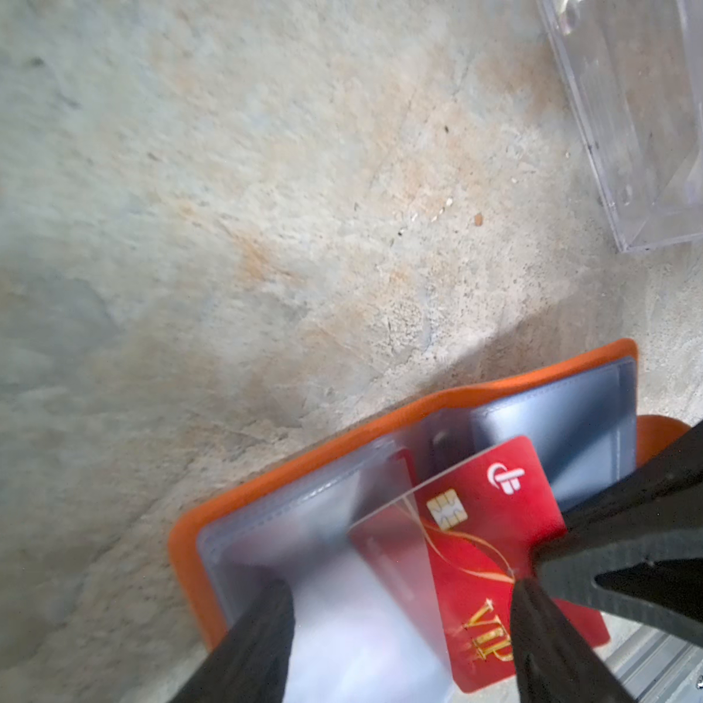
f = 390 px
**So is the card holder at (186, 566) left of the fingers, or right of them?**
Left

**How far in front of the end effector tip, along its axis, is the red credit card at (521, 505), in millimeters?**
About 21 mm

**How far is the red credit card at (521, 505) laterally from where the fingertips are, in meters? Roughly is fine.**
0.04 m to the right

